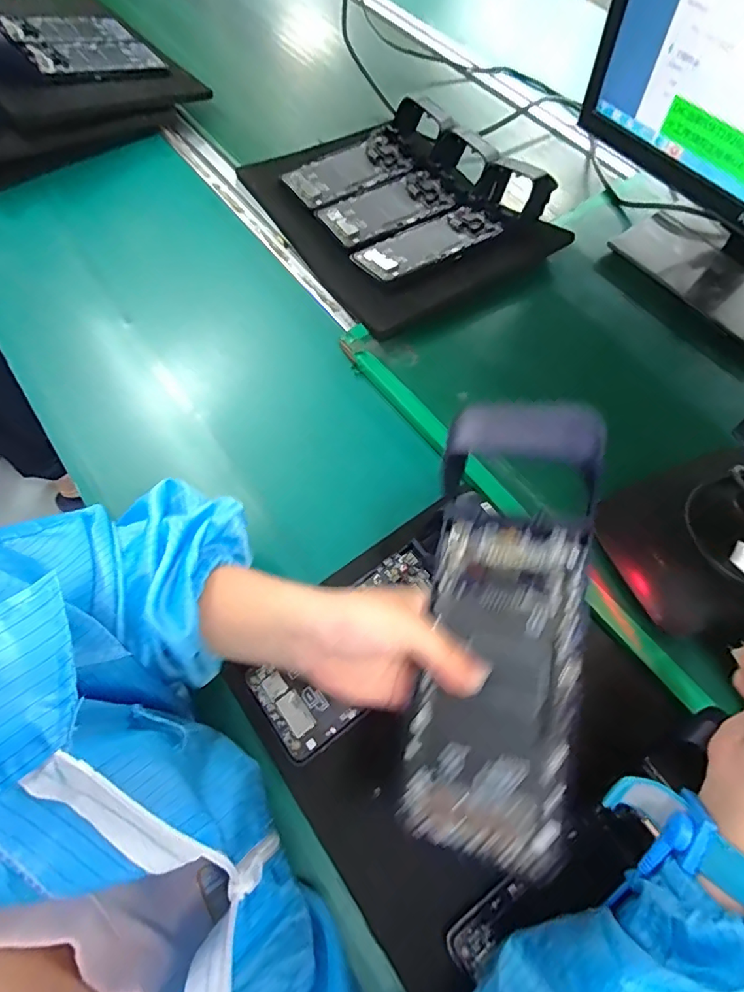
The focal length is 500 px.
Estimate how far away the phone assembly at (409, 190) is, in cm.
58.3
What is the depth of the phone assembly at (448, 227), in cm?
54.3
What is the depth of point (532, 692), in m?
0.239
